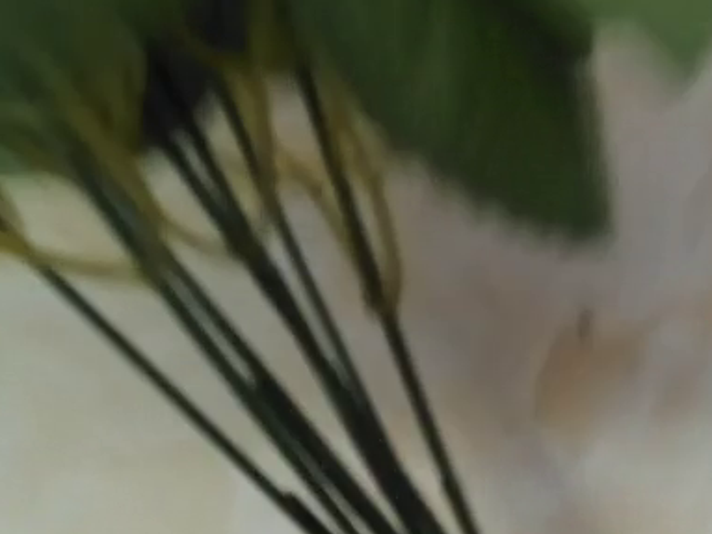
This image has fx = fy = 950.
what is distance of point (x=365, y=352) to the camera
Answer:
around 13.7 cm
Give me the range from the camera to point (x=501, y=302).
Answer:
around 13.7 cm
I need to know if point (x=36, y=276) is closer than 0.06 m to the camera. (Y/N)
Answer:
N
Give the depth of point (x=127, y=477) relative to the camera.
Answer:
around 13.6 cm
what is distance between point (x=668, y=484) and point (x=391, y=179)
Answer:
around 6.2 cm
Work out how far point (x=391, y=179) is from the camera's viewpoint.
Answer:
around 13.6 cm
